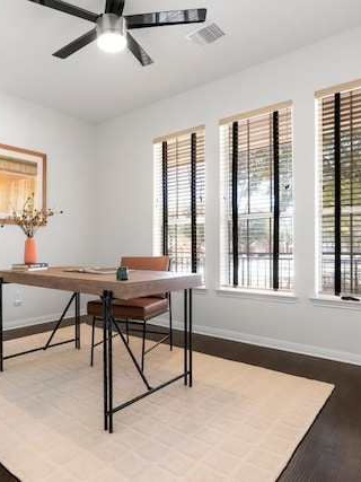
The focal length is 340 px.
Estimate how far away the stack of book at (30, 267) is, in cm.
277.7
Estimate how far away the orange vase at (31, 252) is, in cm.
276.2
